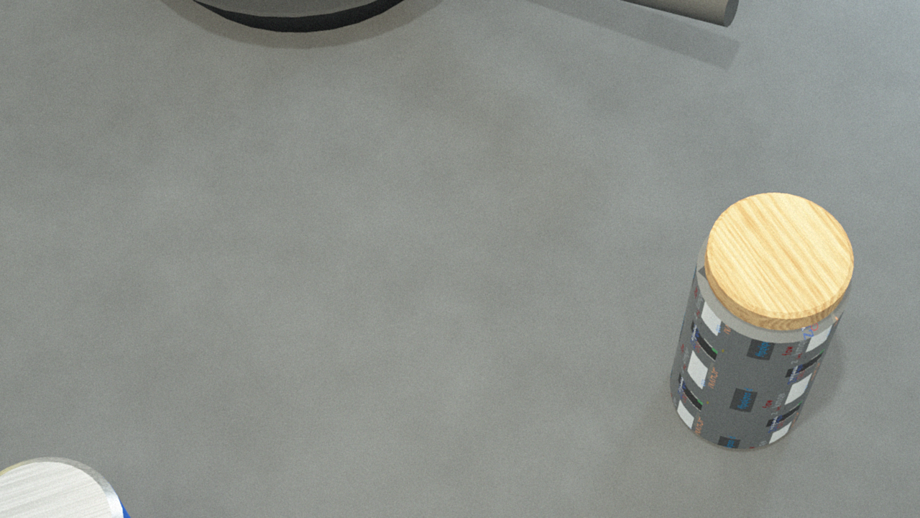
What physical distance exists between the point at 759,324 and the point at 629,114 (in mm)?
253

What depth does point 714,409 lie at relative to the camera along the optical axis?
0.747 metres

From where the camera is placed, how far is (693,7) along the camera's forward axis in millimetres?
844

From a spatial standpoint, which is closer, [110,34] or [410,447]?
[410,447]

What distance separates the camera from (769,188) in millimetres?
862

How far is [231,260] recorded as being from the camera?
0.846m

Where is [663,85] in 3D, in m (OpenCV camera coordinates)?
(0.121, -0.103, 0.899)

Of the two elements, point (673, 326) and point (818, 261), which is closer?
point (818, 261)

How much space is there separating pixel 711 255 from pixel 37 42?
0.468m

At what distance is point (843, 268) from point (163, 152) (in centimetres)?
41.1

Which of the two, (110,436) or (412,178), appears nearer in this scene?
(110,436)

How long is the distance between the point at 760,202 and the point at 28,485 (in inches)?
13.77

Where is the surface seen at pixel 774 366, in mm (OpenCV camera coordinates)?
(144, 49, 692)

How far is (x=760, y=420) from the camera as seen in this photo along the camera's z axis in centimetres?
74.6

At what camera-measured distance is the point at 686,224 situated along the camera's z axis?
0.851 m

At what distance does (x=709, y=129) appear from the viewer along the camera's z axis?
0.883 metres

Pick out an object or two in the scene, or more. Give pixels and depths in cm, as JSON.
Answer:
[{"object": "jar", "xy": [760, 319], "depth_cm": 66.2}]

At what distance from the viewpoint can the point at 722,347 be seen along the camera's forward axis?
69.4 cm
